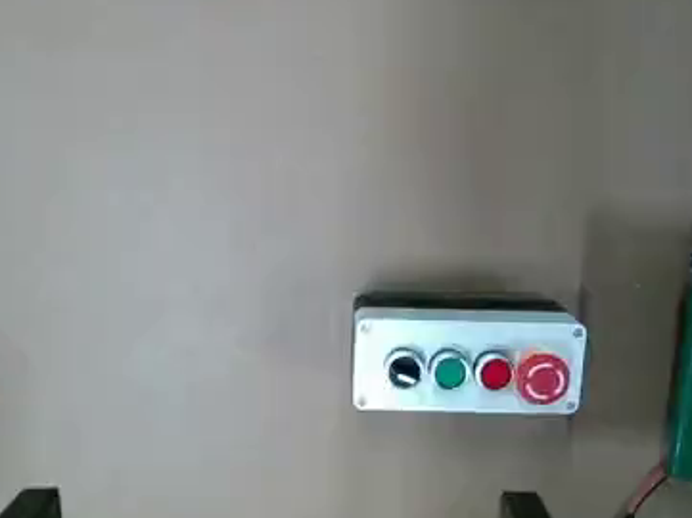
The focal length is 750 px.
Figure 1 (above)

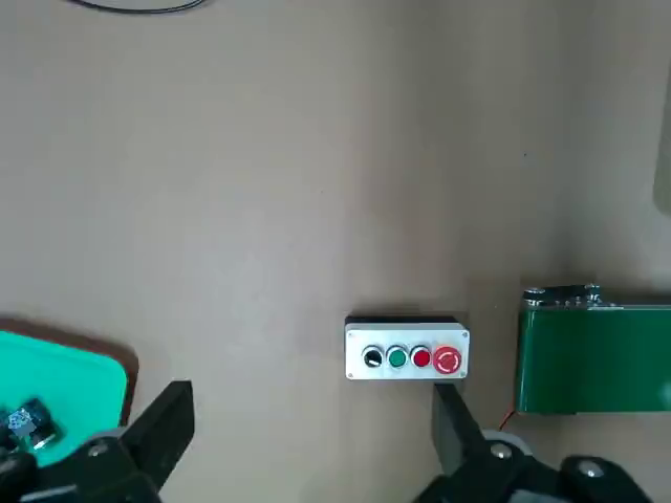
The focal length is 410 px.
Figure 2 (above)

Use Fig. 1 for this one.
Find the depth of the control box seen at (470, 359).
Approx. 55.1 centimeters.
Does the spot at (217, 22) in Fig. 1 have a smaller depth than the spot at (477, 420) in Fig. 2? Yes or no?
Yes.
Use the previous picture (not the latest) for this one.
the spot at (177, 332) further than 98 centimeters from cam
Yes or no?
No.
